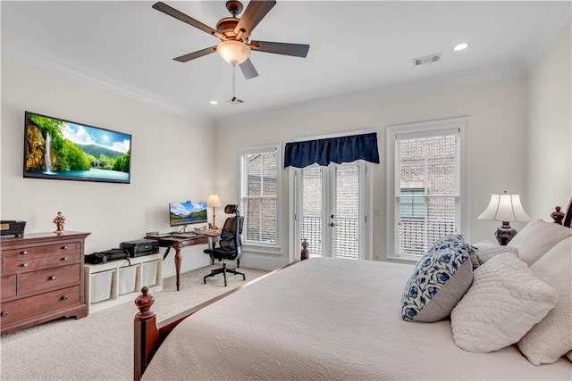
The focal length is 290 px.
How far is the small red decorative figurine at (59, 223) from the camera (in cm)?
309.6
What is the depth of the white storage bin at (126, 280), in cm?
352.3
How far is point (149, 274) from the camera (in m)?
3.84
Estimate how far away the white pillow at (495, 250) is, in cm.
167.4
